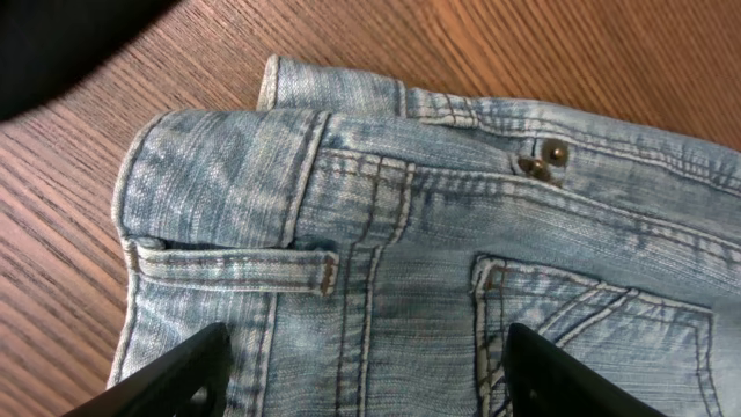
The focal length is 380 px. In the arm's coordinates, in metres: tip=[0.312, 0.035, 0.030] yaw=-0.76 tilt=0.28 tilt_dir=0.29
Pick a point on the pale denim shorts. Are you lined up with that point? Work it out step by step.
Pale denim shorts: at (374, 219)
Where the gripper would land: (351, 277)
Gap right in the image ≈ 0.002 m
Gap up in the image ≈ 0.030 m
Image right, in the arm's axes = (cos(yaw), sin(yaw)) = (cos(-0.76), sin(-0.76)) = (0.725, -0.689)
Image up, in the arm's axes = (-sin(yaw), cos(yaw)) = (0.689, 0.725)
Move = gap right × image right + gap up × image up = 0.002 × (0.725, -0.689) + 0.030 × (0.689, 0.725) = (0.022, 0.020) m
Target = tip + move = (0.312, 0.035) + (0.022, 0.020) = (0.334, 0.055) m
Distance to move = √(0.022² + 0.020²) = 0.030 m
Lined up (within 0.02 m)? 0.030 ≥ 0.02, so no
